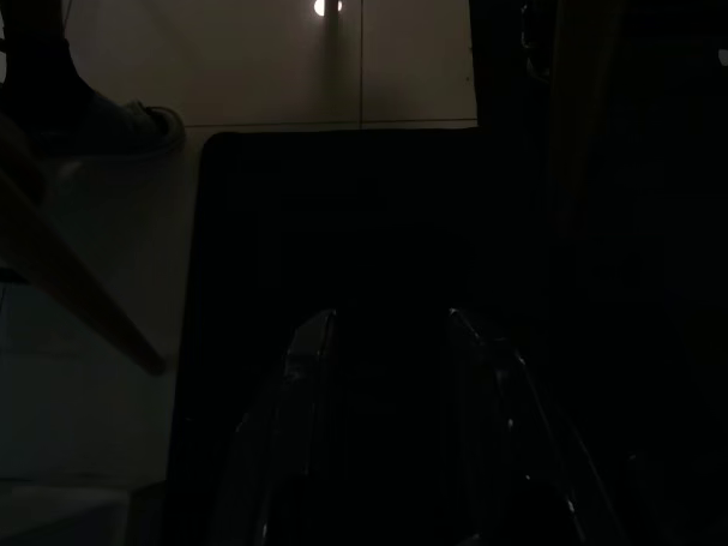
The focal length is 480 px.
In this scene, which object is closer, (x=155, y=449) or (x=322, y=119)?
(x=155, y=449)

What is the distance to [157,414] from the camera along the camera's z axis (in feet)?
2.473

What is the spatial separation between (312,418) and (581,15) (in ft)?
1.393

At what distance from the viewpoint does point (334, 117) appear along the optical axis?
34.85 inches

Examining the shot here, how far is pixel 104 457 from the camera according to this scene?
74.0 centimetres

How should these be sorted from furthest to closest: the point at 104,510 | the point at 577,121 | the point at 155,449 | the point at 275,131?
the point at 275,131 > the point at 155,449 > the point at 104,510 > the point at 577,121

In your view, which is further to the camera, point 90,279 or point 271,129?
point 271,129

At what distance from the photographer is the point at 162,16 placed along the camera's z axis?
98.1cm

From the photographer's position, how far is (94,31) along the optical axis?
0.983 metres

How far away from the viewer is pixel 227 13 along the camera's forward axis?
3.187 feet

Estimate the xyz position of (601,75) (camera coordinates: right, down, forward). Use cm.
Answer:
(21.5, -17.9, 43.3)

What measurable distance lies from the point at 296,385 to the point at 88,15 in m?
1.218

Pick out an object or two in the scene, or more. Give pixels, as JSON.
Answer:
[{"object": "dark mat", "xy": [334, 221]}]

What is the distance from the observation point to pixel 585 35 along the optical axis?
0.398 m

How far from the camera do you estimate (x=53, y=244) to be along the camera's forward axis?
0.449 meters

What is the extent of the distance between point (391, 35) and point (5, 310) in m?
0.865

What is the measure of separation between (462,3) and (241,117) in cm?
48.7

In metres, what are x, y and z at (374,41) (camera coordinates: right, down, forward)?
(0.021, -0.450, 0.928)
